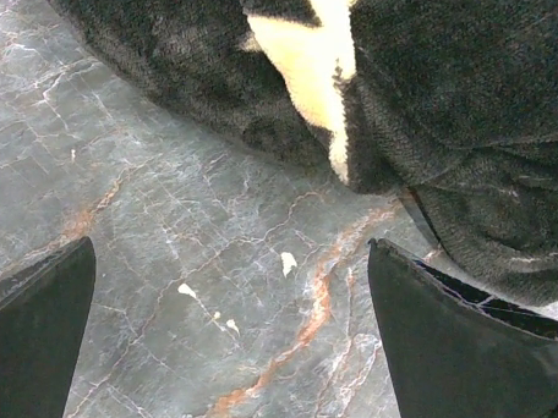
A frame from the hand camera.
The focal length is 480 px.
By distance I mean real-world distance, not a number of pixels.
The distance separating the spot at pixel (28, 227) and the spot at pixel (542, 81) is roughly 0.195 meters.
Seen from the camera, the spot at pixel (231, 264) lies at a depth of 0.211 meters.
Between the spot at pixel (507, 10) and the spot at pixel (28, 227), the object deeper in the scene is the spot at pixel (28, 227).
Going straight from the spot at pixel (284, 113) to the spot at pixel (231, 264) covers 0.078 meters.
